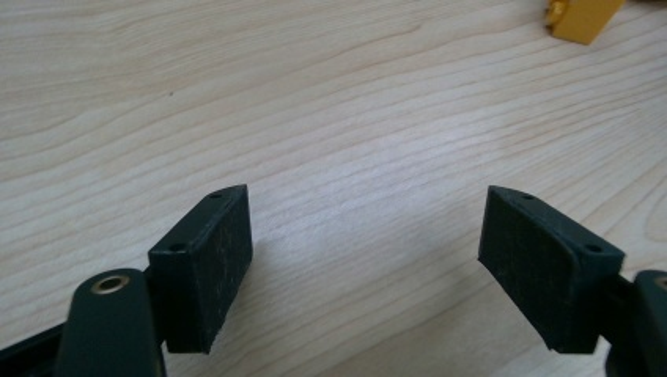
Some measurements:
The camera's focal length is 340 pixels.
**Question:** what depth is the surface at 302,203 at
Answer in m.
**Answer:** ~0.118 m

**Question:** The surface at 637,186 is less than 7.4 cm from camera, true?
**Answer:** no

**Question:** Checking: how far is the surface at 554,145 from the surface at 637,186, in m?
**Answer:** ~0.033 m

